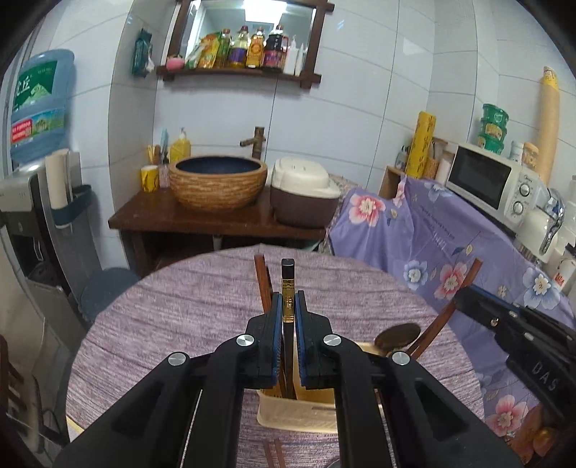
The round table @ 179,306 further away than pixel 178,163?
no
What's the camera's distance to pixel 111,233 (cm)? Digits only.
68.0
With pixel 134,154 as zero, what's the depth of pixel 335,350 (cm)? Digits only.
-64.7
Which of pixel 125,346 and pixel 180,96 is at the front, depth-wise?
pixel 125,346
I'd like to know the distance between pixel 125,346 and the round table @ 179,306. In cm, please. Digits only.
13.9
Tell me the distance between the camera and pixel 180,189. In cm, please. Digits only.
66.0
